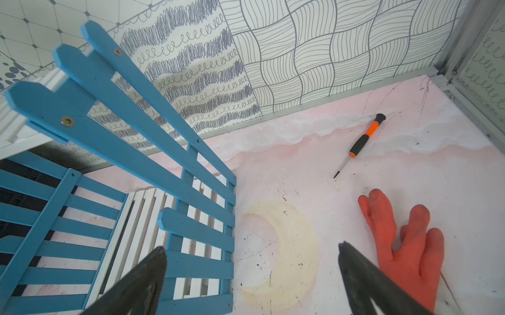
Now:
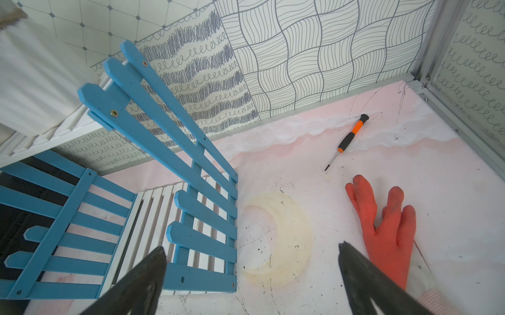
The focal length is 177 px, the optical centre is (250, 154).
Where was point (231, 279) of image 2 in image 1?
[226, 299]
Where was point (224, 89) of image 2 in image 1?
[222, 81]
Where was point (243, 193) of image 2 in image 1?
[241, 198]
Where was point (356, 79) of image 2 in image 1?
[372, 72]
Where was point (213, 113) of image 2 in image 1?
[210, 107]
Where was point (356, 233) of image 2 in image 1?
[369, 255]
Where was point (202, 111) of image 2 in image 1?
[197, 105]
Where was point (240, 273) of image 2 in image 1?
[236, 291]
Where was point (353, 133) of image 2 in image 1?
[367, 135]
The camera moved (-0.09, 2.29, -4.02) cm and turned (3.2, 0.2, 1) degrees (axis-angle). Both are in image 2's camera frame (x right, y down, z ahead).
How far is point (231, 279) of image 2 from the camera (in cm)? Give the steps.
Same point in image 1: (226, 299)
Lens distortion: small, but non-square pixels can throw off triangulation
Depth by eye ≈ 28.3 cm
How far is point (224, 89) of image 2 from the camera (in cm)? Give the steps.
Same point in image 1: (222, 81)
Lens distortion: small
Without the rotation = (222, 81) rotated by (-3.2, -0.2, -1) degrees = (221, 93)
Shift in y = 93 - 89 = 4 px, too small to triangulate
Depth by eye ≈ 43.2 cm
